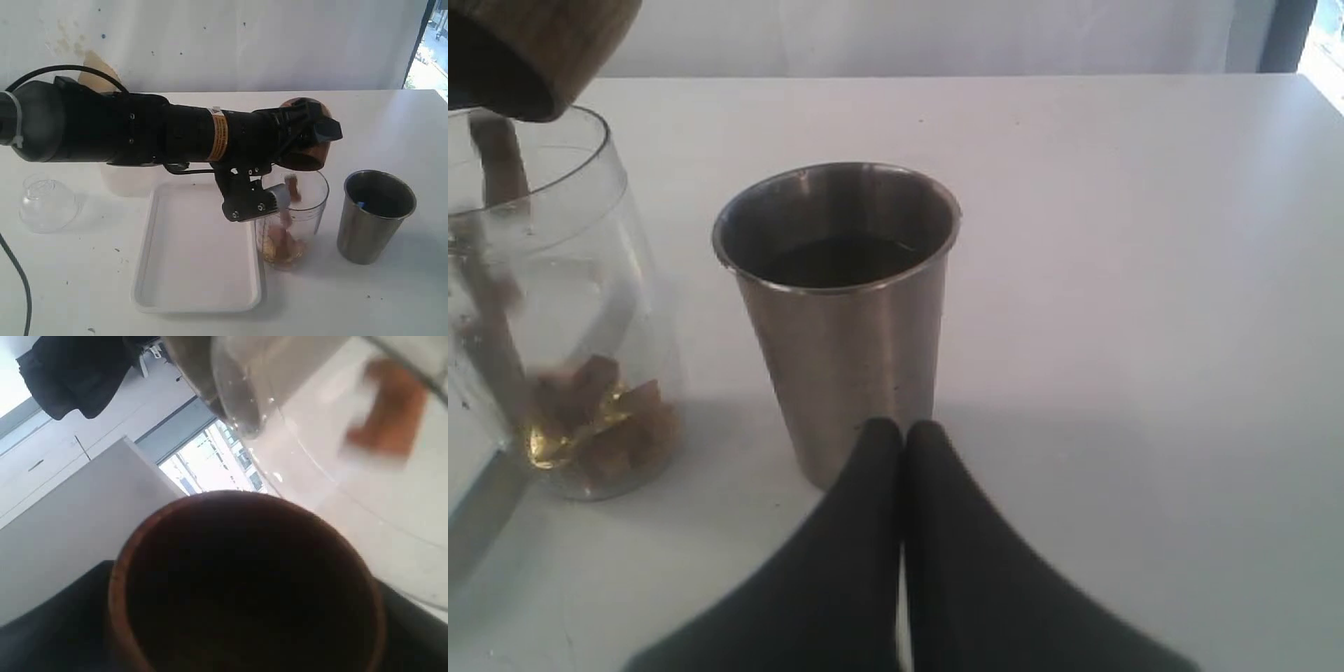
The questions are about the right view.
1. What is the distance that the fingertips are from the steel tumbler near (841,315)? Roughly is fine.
0.11 meters
